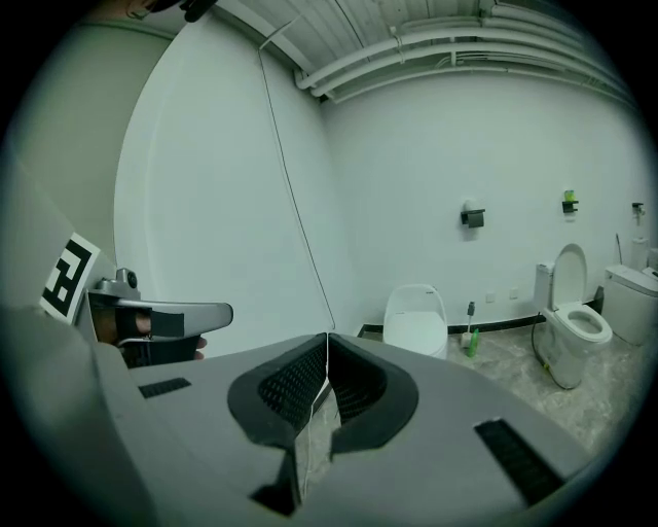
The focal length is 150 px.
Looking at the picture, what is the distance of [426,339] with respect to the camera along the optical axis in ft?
2.388

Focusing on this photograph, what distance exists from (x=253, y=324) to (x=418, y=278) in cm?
132.1

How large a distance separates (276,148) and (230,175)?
397mm

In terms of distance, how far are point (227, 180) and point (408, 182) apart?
4.270ft

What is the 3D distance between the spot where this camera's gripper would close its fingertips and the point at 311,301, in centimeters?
86.4

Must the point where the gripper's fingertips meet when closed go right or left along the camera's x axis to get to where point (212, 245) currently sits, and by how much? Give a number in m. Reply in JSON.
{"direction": "left", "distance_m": 0.425}

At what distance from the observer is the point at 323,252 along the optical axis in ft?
3.637

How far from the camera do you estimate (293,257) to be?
2.803ft

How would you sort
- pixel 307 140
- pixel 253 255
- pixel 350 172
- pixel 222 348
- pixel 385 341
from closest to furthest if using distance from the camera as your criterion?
pixel 222 348 < pixel 253 255 < pixel 385 341 < pixel 307 140 < pixel 350 172

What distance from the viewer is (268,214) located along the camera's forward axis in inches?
28.97

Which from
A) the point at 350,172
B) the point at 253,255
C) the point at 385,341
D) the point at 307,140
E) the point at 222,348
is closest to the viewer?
the point at 222,348

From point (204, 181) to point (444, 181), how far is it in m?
1.564

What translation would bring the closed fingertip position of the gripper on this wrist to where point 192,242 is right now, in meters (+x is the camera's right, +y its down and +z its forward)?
(-0.464, -0.112, 0.328)

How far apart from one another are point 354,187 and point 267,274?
45.19 inches

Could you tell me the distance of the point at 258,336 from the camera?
0.604 meters

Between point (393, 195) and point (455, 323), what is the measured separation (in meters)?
1.328

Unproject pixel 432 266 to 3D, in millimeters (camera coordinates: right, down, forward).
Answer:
(895, 58, 1203)

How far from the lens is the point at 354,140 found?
1282 mm

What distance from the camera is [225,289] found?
0.522 meters

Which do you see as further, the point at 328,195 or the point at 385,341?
the point at 328,195

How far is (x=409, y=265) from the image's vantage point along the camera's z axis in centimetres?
129.6

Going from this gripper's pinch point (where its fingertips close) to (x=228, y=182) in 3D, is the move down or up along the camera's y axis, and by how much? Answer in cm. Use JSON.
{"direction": "up", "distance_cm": 38.0}

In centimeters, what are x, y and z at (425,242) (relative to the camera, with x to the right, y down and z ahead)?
(81.9, -14.4, 119.8)

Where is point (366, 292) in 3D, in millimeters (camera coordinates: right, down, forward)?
(382, 342, 1541)

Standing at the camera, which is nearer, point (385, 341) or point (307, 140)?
point (385, 341)

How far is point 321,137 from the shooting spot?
1303 mm

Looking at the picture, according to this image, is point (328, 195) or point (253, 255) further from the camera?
point (328, 195)
